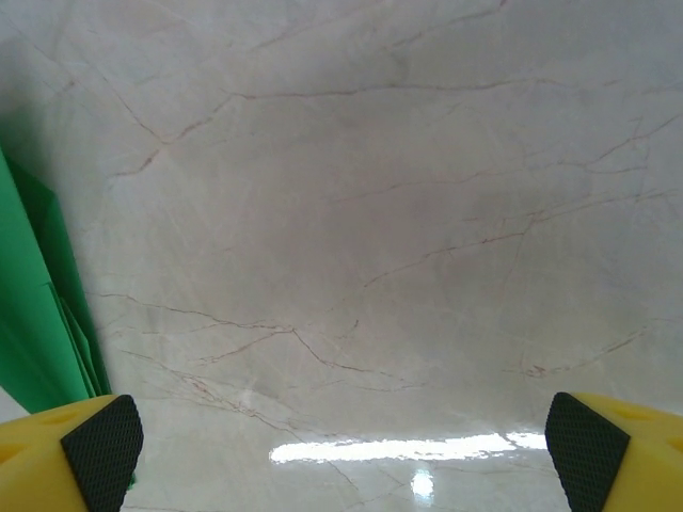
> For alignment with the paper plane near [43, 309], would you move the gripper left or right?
My answer: left.
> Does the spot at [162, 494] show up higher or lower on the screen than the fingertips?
In the image, the spot at [162, 494] appears lower than the fingertips.
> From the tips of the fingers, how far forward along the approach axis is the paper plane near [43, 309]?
Around 7.6 cm to go.
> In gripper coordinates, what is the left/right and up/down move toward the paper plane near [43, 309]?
Shift 12.3 cm to the left and 2.3 cm down.
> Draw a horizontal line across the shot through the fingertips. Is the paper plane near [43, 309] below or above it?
The paper plane near [43, 309] appears above the fingertips in the shot.
